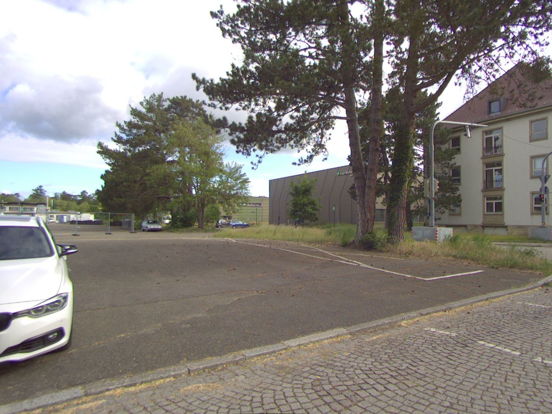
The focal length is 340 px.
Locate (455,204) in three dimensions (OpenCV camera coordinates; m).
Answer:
(21.36, -0.27, 40.48)

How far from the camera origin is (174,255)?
11103mm

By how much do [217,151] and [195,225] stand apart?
29.8ft

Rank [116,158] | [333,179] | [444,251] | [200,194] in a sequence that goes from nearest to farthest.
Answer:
[444,251], [200,194], [116,158], [333,179]

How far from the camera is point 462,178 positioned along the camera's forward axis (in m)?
39.7

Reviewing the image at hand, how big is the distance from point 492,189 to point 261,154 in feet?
111

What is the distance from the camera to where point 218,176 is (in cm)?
4349

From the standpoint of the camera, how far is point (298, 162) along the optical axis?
21.3 m

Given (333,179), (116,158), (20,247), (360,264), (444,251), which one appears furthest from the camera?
(333,179)

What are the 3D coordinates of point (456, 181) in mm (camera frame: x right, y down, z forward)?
(21330, -2895, 40237)

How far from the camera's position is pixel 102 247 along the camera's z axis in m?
12.7

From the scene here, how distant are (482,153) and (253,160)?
3462 centimetres

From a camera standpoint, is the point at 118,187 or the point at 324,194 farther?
the point at 324,194

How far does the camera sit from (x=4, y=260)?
4020 millimetres

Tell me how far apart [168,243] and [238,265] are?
6.14 m

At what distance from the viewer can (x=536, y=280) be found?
822 cm

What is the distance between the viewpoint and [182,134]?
40429mm

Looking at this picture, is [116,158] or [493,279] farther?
[116,158]

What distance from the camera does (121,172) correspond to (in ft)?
136

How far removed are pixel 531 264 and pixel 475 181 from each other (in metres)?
32.7

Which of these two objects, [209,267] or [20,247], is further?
[209,267]

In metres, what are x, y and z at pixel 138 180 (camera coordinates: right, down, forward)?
(-19.23, -3.52, 47.36)

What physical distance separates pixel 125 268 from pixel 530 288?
385 inches
